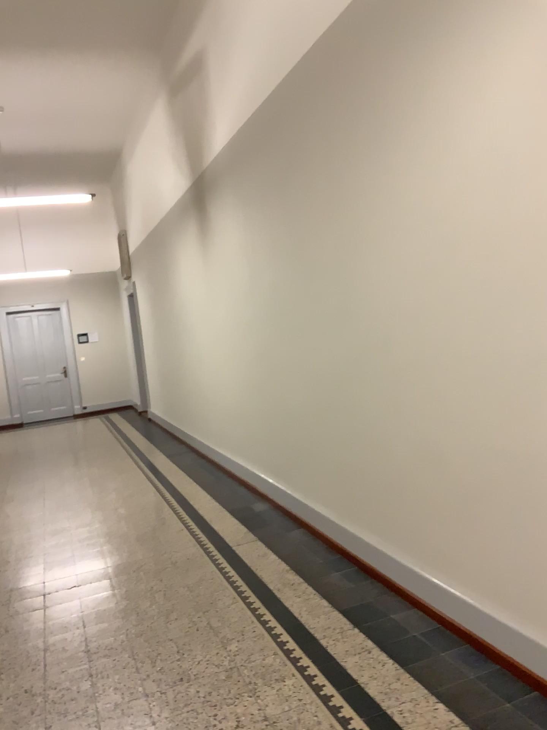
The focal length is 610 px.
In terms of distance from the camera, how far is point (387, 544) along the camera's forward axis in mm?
3297

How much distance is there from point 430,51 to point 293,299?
1.93m

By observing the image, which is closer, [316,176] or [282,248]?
[316,176]

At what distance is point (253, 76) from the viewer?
4.33 m

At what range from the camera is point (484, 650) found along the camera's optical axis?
256 cm

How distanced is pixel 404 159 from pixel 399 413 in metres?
1.20

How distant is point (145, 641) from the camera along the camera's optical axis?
9.73 feet

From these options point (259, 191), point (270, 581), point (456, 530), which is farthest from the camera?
point (259, 191)

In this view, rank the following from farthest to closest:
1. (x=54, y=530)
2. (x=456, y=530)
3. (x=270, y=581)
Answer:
1. (x=54, y=530)
2. (x=270, y=581)
3. (x=456, y=530)

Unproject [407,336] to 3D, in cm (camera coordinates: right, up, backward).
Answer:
(64, 10, -288)

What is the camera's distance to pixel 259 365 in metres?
4.97

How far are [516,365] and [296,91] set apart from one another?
7.69ft

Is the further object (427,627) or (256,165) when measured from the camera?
(256,165)

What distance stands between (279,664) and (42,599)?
1695mm

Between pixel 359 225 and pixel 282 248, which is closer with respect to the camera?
pixel 359 225

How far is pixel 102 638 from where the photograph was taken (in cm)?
304

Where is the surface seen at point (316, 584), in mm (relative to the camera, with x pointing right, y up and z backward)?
(244, -1260, -3373)

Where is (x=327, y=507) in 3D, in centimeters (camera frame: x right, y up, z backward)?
(36, -99, -400)

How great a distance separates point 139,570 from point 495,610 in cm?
226

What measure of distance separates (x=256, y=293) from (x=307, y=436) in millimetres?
1287

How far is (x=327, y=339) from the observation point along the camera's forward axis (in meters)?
3.72

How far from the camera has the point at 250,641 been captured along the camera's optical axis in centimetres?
286

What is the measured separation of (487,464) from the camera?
2447 millimetres
